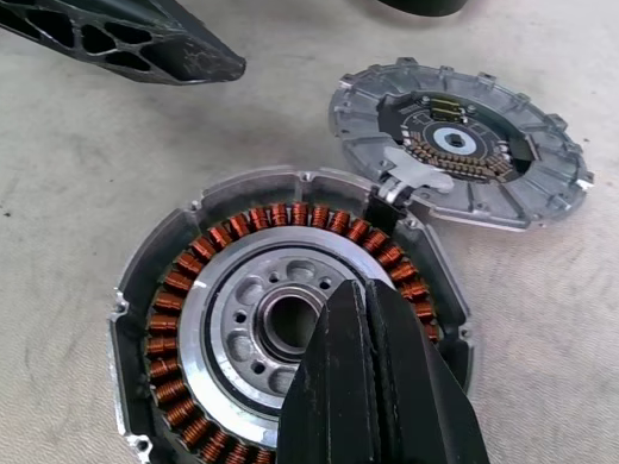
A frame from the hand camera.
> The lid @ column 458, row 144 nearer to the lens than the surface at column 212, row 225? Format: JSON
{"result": false}
